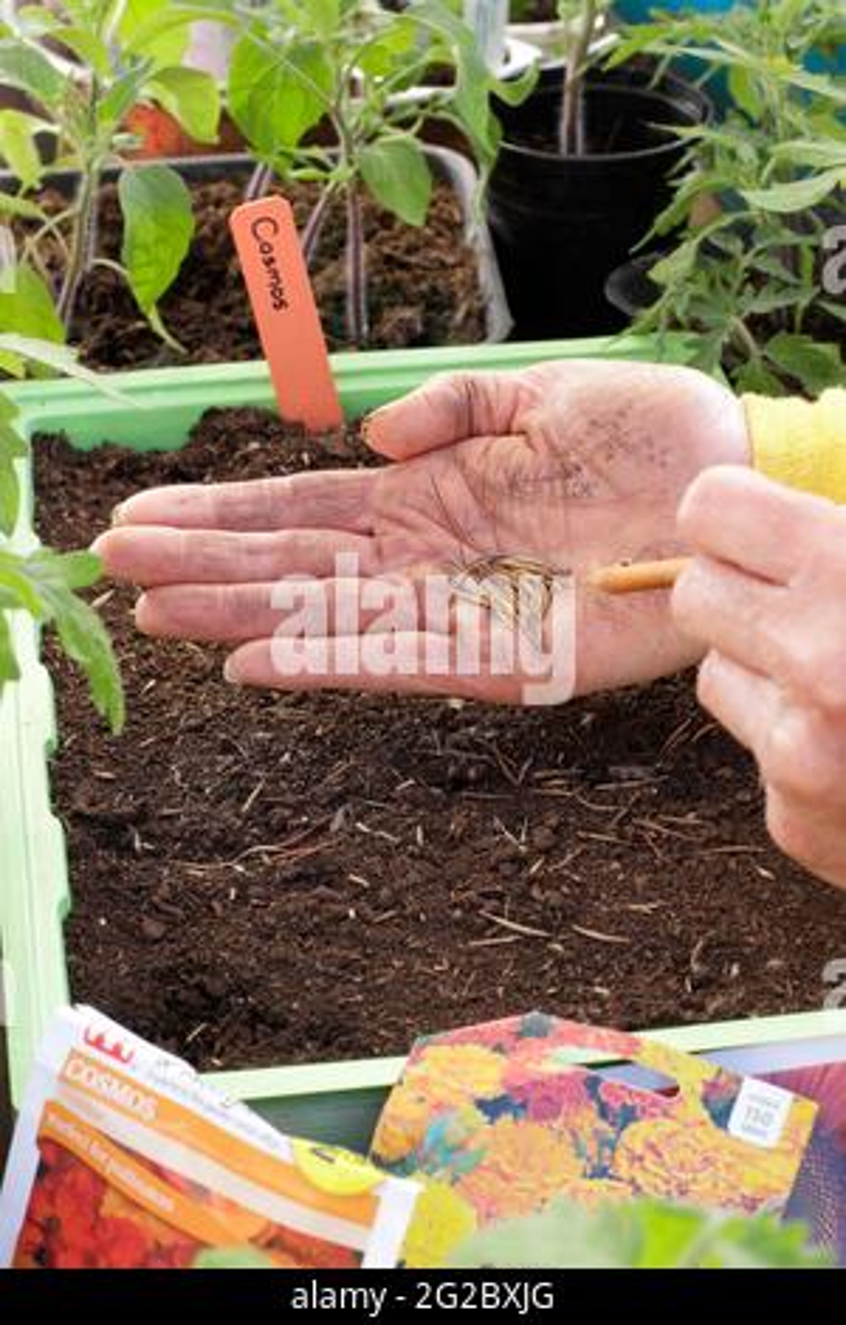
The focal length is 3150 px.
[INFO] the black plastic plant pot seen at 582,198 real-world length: 0.1 m
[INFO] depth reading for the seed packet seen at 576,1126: 0.8 m
